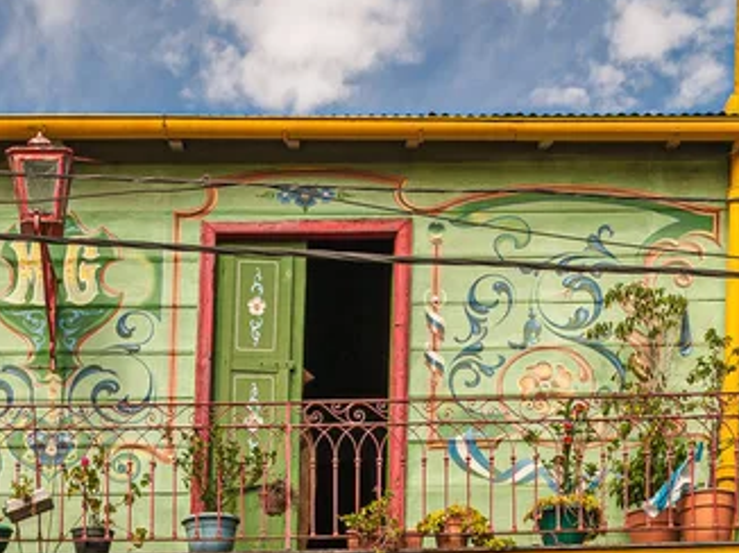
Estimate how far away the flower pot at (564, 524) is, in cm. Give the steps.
Edges: (536, 524), (599, 524)
Physical size ≈ 36.8 cm
Apparent size = 599 − 536 = 63 px
Focal length ≈ 2040 px
Depth = focal length × physical size / apparent size = 2040 × 36.8 / 63 = 1191.6 cm
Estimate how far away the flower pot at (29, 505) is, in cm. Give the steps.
Edges: (4, 515), (53, 497)
Physical size ≈ 31.3 cm
Apparent size = √((53 − 4)² + (515 − 497)²) = 52 px
Depth = focal length × physical size / apparent size = 2040 × 31.3 / 52 = 1227.9 cm
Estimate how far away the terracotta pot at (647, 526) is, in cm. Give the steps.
Edges: (624, 526), (677, 526)
Physical size ≈ 30.6 cm
Apparent size = 677 − 624 = 53 px
Depth = focal length × physical size / apparent size = 2040 × 30.6 / 53 = 1177.8 cm
